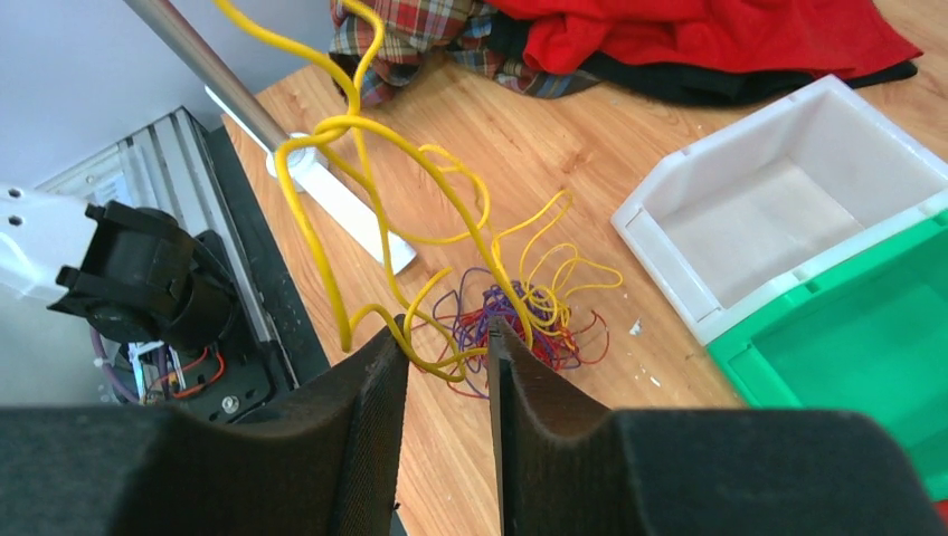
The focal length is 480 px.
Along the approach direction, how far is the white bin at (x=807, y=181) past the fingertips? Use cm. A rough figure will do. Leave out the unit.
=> 23
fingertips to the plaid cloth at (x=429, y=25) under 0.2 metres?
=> no
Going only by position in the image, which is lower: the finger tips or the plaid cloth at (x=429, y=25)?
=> the finger tips
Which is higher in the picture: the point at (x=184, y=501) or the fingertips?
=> the fingertips
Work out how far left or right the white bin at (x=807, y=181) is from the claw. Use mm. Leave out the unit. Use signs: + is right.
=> +287
